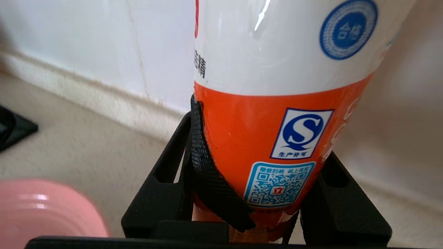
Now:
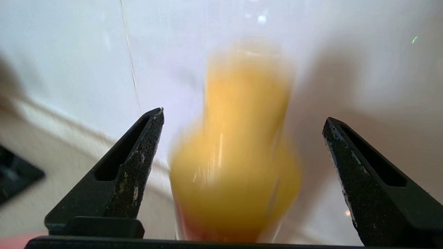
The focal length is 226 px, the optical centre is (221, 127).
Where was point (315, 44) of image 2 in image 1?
out of view
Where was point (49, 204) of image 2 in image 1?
[42, 156]
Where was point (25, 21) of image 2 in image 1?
out of view
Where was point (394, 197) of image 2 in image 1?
on the gripper
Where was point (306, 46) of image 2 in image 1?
out of view
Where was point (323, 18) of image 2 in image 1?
out of view
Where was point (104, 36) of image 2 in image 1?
out of view
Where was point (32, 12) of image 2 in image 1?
out of view
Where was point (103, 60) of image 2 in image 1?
out of view
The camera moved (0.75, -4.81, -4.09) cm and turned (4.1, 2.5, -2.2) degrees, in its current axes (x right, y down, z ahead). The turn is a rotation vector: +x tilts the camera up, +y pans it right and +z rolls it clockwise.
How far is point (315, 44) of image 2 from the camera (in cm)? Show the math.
Same point in image 1: out of view, so can't triangulate
Depth ≈ 13.6 cm
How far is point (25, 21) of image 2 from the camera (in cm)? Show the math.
Same point in image 1: out of view, so can't triangulate
Depth ≈ 27.7 cm
